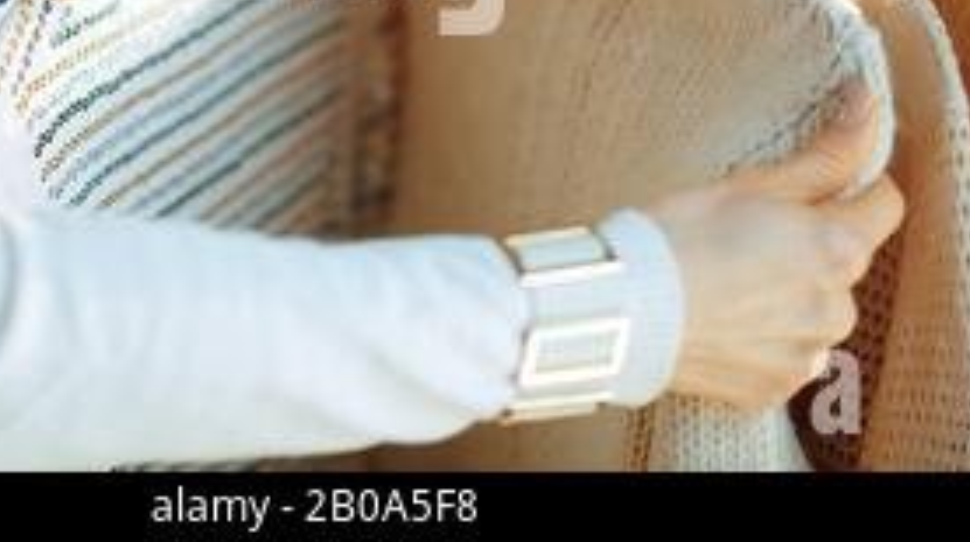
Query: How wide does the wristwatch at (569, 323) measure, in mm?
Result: About 34 millimeters
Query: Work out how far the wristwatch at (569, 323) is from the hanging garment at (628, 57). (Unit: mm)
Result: About 242 millimeters
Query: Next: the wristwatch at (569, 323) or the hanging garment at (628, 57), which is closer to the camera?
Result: The wristwatch
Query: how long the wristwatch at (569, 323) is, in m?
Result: About 0.063 meters
